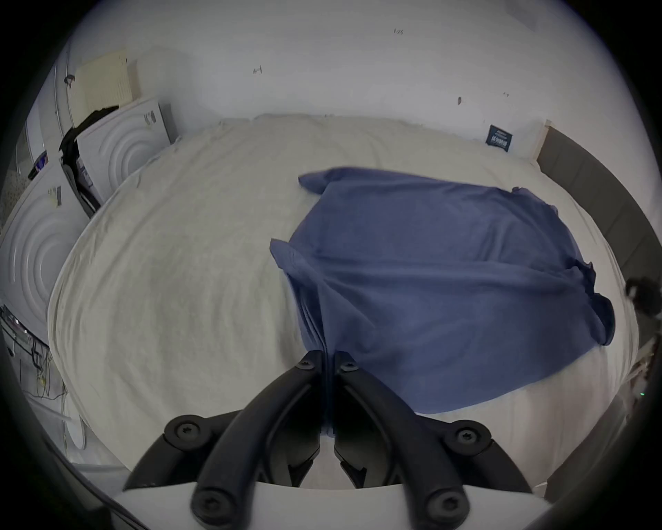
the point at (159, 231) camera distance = 9.0 inches
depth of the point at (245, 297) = 6.8 inches
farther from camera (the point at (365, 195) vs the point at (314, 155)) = the point at (314, 155)
